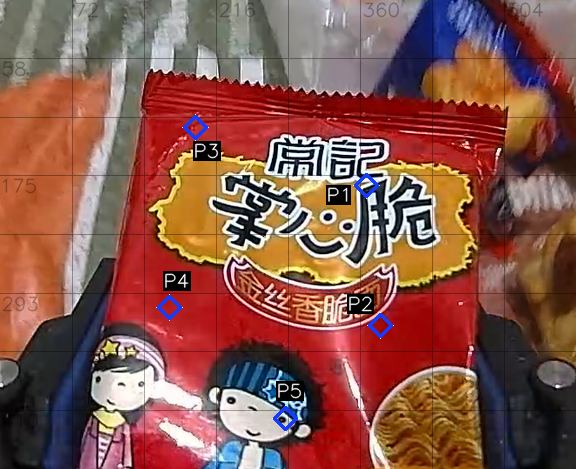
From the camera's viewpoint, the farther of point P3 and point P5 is point P3.
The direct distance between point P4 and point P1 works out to 1.8 in.
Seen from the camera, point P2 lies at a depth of 3.7 in.
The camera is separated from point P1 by 4.3 in.
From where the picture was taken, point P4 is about 3.6 in away.
